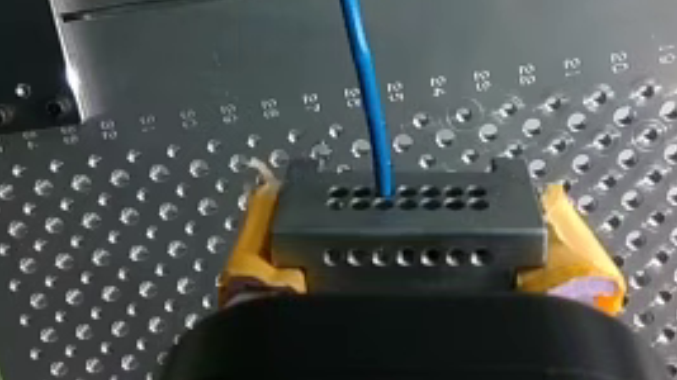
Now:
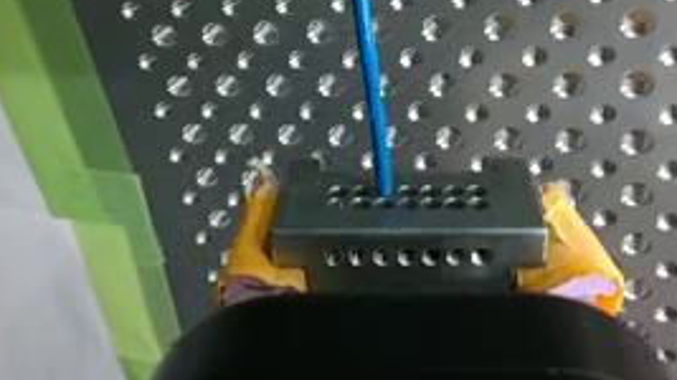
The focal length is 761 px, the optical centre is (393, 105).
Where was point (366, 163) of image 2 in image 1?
out of view
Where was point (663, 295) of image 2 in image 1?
out of view
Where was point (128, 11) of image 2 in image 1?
[33, 353]
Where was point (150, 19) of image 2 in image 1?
[50, 357]
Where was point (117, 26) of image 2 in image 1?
[25, 364]
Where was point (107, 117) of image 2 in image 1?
out of view
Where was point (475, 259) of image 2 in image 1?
moved
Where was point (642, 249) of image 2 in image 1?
out of view
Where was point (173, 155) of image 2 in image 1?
out of view
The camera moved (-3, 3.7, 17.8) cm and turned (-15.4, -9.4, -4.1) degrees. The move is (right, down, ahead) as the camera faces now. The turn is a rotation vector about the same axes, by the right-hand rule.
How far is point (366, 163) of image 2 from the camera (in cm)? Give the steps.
Match in image 1: out of view, so can't triangulate
Depth: about 27.3 cm
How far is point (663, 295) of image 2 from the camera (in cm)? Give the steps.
Match in image 1: out of view, so can't triangulate
Depth: about 26.7 cm
